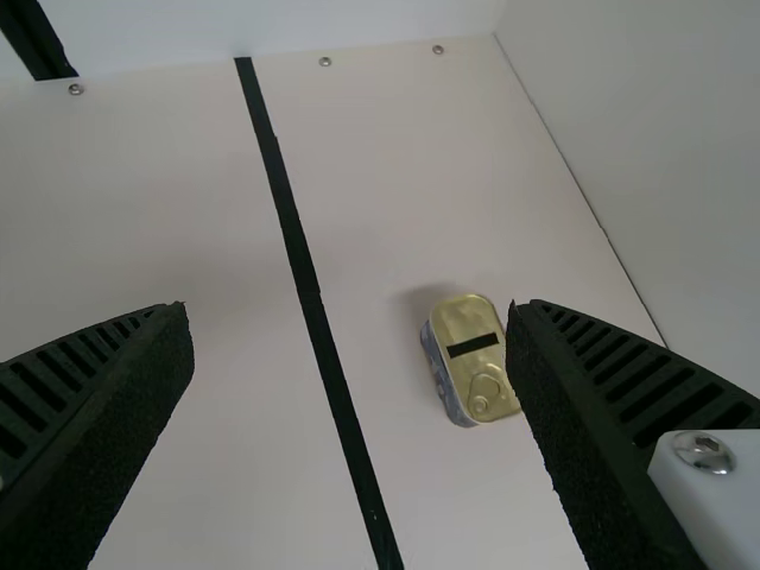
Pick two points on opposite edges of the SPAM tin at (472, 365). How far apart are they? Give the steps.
Real size ≈ 9.9 cm
Edge pixels: (450, 298), (492, 422)
Apparent size = √((492 - 450)² + (422 - 298)²) = 131 px
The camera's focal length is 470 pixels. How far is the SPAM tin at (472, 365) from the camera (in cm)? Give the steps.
Distance from the camera = focal length · real size / apparent size = 470 · 9.9 / 131 = 35.5 cm
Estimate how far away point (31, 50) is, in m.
0.435
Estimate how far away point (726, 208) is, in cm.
35.9
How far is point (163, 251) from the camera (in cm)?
40.6
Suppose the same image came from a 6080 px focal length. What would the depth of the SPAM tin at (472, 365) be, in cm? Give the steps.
Distance from the camera = focal length · real size / apparent size = 6080 · 9.9 / 131 = 459.5 cm
